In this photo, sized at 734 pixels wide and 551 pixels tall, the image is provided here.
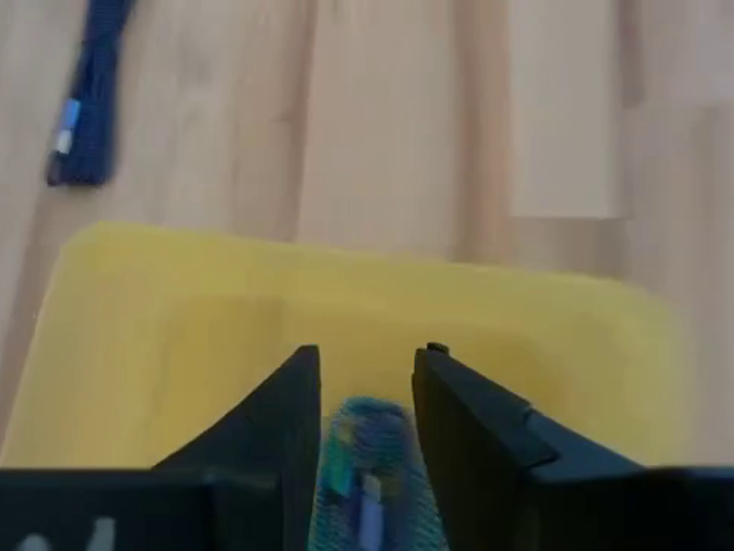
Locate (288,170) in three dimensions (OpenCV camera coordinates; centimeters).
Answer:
(-3.7, -4.8, 22.7)

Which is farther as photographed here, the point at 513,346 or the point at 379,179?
the point at 379,179

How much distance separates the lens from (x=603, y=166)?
8.29 inches

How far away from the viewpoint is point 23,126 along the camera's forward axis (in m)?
0.26

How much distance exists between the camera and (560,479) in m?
0.06

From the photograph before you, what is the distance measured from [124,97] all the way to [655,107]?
25.0 centimetres

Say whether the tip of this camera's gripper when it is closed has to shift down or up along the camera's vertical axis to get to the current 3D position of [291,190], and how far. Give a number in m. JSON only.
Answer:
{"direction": "up", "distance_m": 0.058}

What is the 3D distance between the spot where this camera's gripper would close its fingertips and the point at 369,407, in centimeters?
8.3

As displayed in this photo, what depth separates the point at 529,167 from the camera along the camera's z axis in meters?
0.21

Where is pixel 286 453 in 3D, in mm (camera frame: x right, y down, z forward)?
(-10, 22, 61)

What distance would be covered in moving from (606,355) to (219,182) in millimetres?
178

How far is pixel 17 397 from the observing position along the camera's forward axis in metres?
0.21

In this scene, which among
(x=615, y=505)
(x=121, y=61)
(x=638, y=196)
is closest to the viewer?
(x=615, y=505)

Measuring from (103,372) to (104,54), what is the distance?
170 mm

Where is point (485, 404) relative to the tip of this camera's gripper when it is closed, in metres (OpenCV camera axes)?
(0.017, 0.001, -0.031)

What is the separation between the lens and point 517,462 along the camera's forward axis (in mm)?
64

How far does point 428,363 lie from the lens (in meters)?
0.10

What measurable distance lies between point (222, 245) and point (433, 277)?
0.09 m

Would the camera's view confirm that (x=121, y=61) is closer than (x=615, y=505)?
No

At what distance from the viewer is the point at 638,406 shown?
186mm

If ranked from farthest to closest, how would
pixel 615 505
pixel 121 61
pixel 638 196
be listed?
pixel 121 61 → pixel 638 196 → pixel 615 505

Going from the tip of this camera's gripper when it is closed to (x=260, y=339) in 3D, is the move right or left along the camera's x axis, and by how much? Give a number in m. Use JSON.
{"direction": "left", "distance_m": 0.046}

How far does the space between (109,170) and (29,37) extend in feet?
0.38

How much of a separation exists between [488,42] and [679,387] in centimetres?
16.4

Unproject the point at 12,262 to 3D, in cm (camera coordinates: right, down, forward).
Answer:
(-17.9, -0.7, 23.4)

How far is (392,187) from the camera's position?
21.8 centimetres

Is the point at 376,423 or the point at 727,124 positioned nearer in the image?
the point at 376,423
